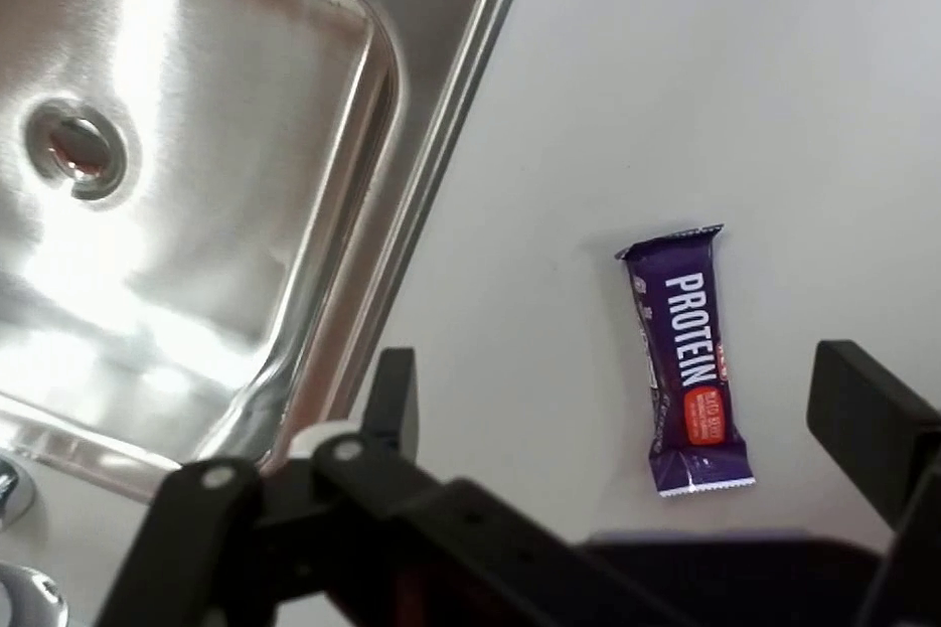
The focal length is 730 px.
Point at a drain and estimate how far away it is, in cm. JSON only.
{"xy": [72, 138], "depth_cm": 48.8}
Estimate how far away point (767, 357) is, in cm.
37.2
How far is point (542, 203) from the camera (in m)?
0.354
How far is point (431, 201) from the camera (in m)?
0.359
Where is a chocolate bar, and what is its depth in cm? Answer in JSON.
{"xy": [698, 462], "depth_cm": 37.4}
